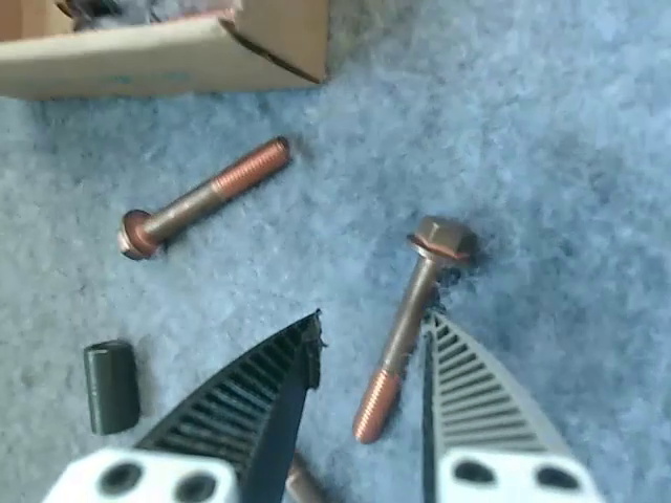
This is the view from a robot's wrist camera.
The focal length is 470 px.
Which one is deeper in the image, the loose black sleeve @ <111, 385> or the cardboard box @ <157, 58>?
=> The loose black sleeve.
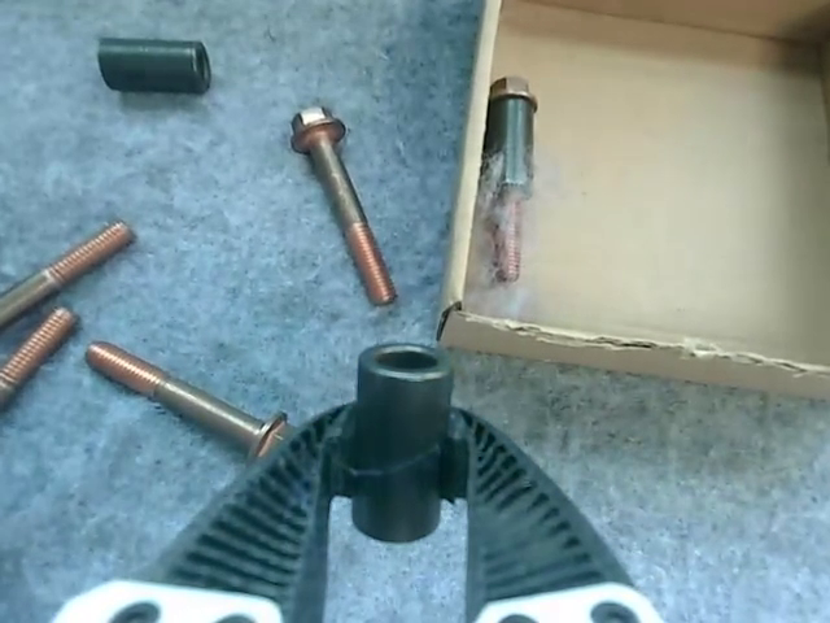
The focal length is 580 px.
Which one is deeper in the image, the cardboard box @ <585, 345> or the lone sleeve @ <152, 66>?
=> The lone sleeve.
